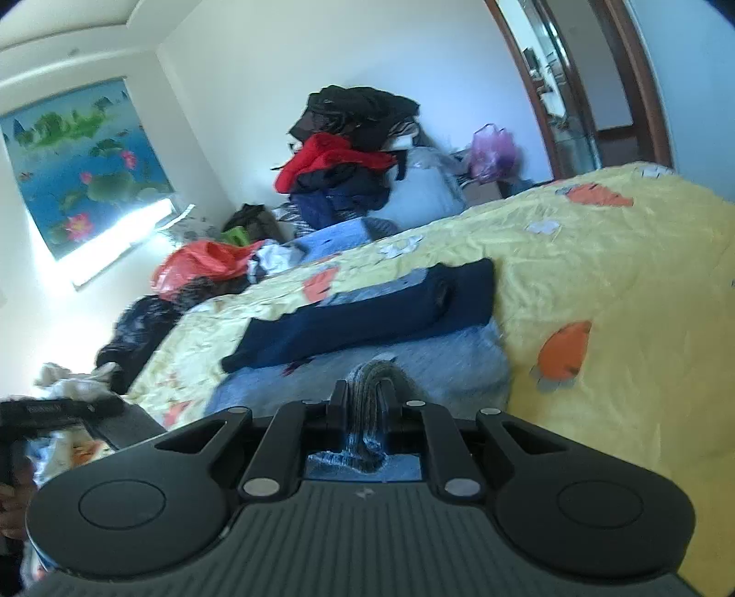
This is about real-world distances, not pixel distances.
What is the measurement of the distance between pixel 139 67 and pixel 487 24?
118.08 inches

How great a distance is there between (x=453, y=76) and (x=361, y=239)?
1.701 metres

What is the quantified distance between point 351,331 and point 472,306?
0.569ft

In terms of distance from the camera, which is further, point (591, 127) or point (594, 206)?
point (591, 127)

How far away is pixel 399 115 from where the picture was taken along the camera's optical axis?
6.453 ft

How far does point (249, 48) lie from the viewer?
2.110 meters

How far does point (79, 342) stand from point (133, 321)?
1191 mm

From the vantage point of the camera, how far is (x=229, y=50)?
2.153 metres

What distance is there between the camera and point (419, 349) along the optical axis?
15.78 inches

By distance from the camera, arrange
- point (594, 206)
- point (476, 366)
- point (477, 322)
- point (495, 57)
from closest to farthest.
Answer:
point (476, 366) → point (477, 322) → point (594, 206) → point (495, 57)

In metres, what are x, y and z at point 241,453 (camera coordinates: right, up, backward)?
(-0.030, -0.036, -0.075)

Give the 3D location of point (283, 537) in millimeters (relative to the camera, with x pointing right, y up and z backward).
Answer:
(-12, -36, -43)

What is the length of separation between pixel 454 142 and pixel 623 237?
2.057 meters

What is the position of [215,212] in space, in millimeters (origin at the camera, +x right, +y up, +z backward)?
(-1342, 852, -2847)

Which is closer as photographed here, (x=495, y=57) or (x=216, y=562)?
(x=216, y=562)

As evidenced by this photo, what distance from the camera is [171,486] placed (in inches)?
1.97

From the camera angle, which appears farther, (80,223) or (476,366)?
(80,223)

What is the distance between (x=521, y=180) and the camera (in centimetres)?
202.3

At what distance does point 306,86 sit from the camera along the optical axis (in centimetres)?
220.3

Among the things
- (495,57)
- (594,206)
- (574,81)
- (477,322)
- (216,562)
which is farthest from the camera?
(574,81)

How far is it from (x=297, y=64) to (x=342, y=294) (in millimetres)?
2392

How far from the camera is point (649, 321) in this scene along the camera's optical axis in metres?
0.253

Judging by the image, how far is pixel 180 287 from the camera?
1119mm
